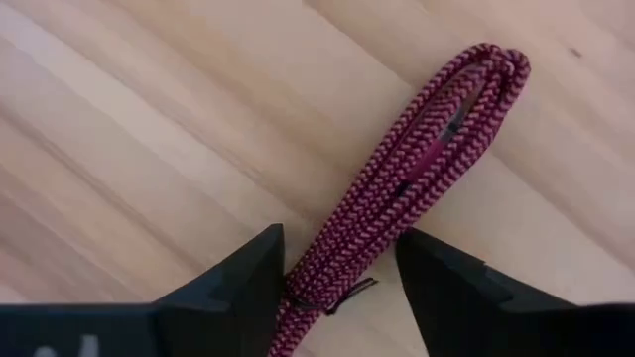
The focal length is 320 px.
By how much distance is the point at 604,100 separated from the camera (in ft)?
0.294

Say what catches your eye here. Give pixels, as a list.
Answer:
- maroon cable [417,164]

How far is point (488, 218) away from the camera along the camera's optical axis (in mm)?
91

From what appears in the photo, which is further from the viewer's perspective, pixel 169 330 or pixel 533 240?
pixel 533 240

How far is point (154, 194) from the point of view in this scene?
0.305 ft

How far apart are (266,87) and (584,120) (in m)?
0.091

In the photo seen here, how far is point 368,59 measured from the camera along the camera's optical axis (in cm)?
8.8

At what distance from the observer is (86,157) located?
0.302 ft

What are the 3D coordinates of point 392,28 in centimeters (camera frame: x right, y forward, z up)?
(2.1, 8.7, 4.2)

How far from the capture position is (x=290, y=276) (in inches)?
3.56

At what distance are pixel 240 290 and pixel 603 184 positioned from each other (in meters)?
0.105

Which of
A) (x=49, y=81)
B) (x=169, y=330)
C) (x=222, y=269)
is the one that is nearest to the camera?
(x=169, y=330)

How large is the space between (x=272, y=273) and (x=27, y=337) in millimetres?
51

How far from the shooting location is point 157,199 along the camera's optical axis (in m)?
0.093

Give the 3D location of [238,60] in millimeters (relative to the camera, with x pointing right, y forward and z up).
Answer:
(-21, 89, 33)

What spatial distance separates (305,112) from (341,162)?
0.057ft

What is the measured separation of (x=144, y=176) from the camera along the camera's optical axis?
9.2 centimetres
